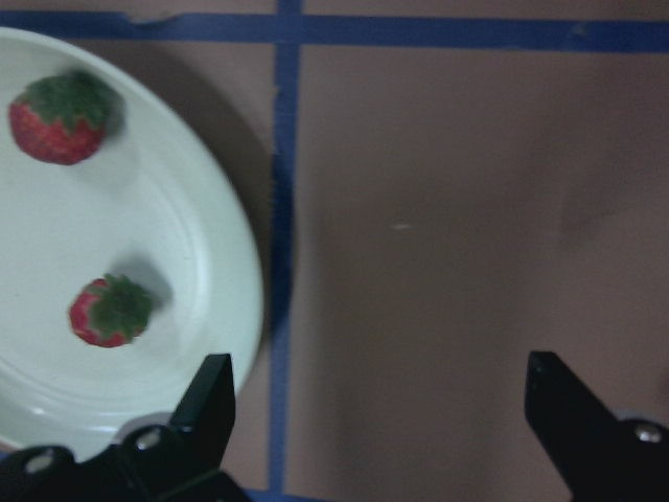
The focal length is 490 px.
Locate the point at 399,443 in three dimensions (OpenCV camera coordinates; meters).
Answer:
(0.028, 0.096, 0.240)

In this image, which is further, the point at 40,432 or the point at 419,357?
the point at 40,432

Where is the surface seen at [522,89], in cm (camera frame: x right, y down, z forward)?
(6.3, -5.7, 17.3)

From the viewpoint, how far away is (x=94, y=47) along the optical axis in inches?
7.43

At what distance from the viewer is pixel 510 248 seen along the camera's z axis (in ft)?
0.640

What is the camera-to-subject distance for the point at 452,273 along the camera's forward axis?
0.665ft

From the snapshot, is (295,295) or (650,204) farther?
(295,295)

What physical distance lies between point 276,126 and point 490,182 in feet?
0.279

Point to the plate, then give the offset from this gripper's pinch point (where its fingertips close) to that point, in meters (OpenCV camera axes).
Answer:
(188, 241), offset (-0.076, -0.042, 0.044)

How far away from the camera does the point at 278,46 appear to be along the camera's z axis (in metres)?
0.179

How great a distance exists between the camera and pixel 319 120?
0.187 meters

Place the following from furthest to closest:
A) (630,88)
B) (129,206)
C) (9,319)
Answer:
1. (9,319)
2. (129,206)
3. (630,88)

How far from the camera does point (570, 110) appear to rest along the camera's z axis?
0.173 m

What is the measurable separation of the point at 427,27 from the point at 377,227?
2.99 inches

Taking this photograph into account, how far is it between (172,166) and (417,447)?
6.76 inches

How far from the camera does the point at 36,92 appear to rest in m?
0.172

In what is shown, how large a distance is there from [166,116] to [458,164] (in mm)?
107

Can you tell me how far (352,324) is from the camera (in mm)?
218
